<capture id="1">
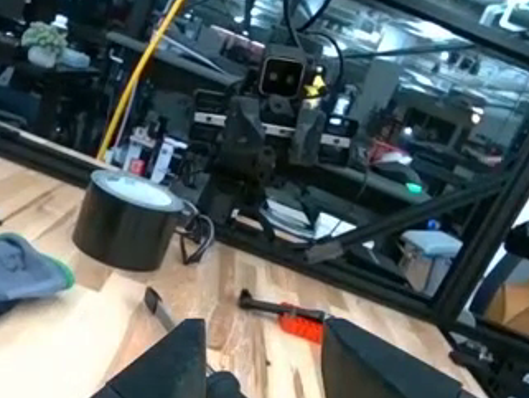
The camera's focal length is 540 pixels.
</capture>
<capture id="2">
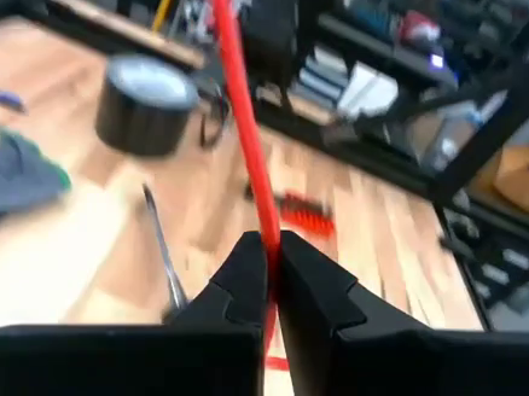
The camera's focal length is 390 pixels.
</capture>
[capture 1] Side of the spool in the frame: left.
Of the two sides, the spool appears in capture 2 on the left.
